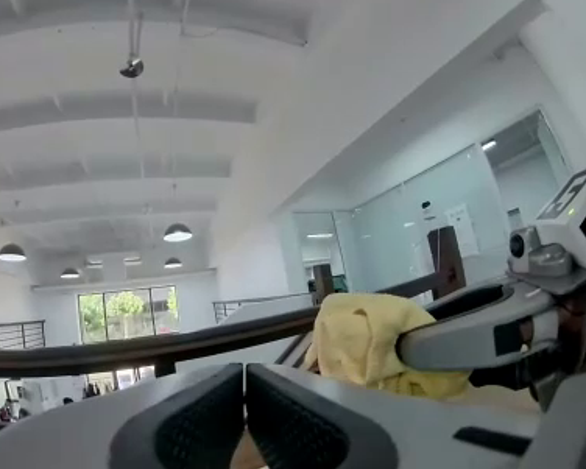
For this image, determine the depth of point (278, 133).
297.0 cm
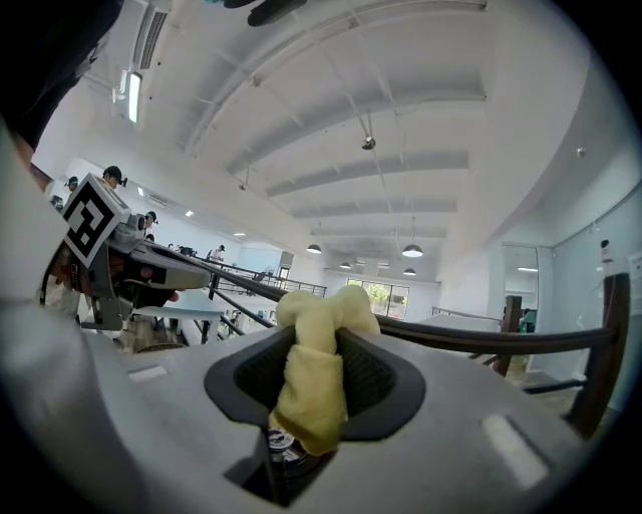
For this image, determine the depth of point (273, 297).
87.6 cm
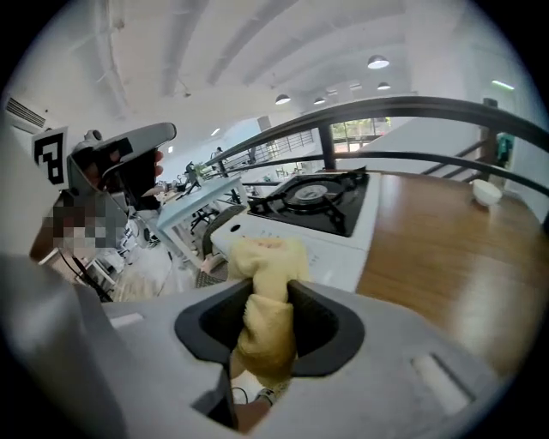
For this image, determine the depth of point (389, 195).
29.3 cm
